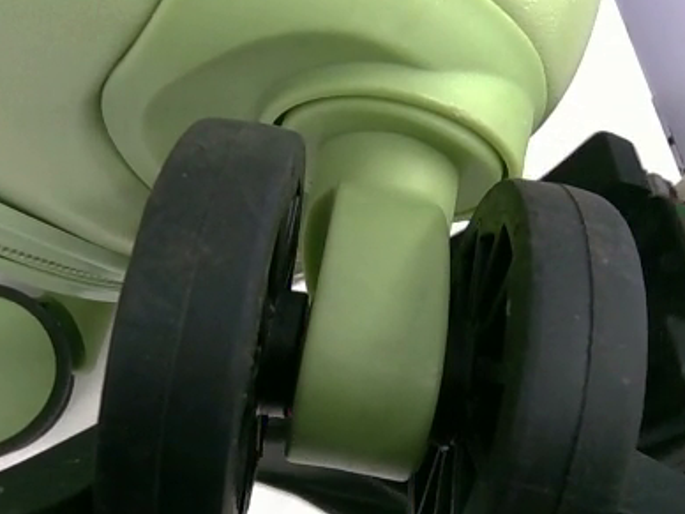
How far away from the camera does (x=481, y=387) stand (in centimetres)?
9.1

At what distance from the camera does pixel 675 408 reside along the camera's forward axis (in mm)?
124

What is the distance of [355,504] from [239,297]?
4.87 inches

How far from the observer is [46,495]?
0.242ft

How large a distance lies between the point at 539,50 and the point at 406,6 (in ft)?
0.090

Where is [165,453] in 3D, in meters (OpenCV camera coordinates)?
(-0.017, 0.019, 0.068)

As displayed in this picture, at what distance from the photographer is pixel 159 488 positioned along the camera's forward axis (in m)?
0.069

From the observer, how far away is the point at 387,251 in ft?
0.323

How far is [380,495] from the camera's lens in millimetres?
181

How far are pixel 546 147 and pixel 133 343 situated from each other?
0.453 metres

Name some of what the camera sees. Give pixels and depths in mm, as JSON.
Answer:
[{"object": "double wheel", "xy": [362, 362], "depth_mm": 91}]

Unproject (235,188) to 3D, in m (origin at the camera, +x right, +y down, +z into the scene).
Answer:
(-0.012, -0.008, 0.081)

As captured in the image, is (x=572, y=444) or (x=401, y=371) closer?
(x=572, y=444)

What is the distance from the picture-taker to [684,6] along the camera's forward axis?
23.19 inches

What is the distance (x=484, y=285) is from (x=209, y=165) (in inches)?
1.57

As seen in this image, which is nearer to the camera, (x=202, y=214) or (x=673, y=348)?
(x=202, y=214)

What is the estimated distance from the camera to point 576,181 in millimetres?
173

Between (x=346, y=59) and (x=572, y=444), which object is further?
(x=346, y=59)
